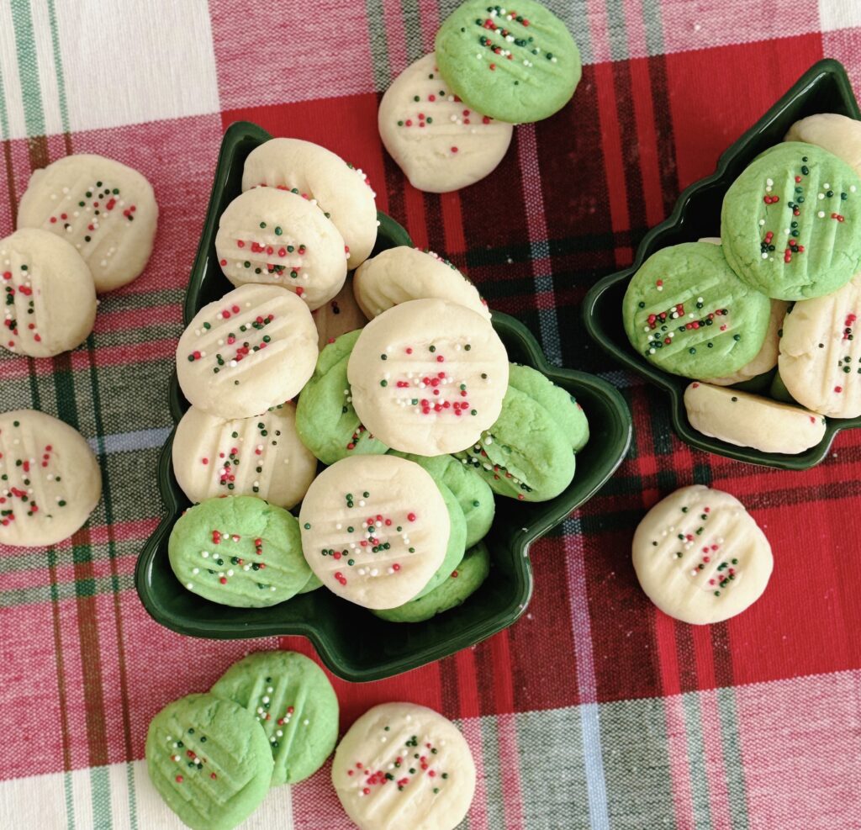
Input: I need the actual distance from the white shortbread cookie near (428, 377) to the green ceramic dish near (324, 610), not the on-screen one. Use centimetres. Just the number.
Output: 8.1
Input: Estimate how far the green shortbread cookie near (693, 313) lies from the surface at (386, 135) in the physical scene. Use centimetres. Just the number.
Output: 12.4
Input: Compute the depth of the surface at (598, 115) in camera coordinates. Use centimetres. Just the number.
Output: 50.0
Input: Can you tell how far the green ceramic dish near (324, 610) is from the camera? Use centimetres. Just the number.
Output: 43.0
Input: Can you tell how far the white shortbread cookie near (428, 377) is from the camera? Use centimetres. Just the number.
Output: 40.3
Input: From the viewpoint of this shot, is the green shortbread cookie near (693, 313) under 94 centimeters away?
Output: Yes
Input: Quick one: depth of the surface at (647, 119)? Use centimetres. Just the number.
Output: 50.1
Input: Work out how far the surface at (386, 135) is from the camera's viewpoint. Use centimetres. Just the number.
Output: 49.0
